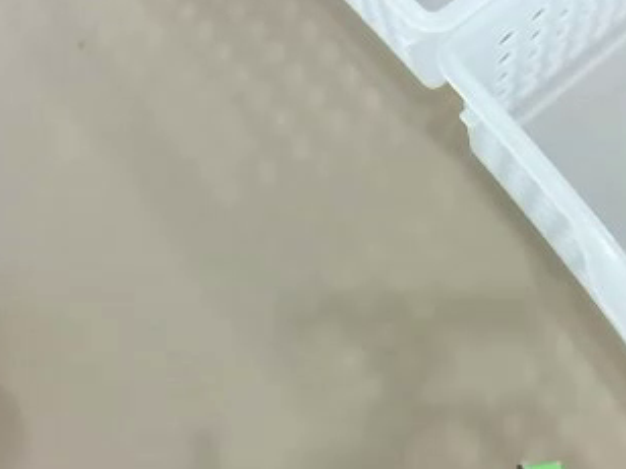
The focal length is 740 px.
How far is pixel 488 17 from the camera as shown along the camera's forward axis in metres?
0.183

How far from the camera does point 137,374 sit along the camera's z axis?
0.253 metres

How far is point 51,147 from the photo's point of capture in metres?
0.273

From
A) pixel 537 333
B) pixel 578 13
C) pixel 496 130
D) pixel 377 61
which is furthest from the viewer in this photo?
pixel 377 61

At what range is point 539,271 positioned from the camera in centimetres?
24.1

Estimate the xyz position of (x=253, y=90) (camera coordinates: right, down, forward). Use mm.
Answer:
(-21, -53, 265)

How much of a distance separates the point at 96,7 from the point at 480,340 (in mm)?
195

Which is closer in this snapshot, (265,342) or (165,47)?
(265,342)

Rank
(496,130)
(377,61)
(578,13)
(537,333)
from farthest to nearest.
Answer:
(377,61), (537,333), (578,13), (496,130)

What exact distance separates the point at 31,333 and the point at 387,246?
0.135m

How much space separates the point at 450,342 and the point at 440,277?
22mm

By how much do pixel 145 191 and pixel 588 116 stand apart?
0.161 meters

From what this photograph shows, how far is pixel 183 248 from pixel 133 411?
61mm

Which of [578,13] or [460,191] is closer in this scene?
[578,13]

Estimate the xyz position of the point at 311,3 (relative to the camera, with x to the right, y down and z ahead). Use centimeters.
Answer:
(0.1, -8.7, 26.8)

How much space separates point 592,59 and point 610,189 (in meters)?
0.047

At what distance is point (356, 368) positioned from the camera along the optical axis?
24.3cm

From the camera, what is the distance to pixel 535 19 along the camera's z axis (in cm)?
19.8

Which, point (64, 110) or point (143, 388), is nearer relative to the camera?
point (143, 388)

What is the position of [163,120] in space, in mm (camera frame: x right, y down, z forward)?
(-55, -43, 268)

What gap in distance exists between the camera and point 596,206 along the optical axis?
0.786ft

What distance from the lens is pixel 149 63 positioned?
0.273m

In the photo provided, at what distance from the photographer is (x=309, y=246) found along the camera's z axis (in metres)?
0.252
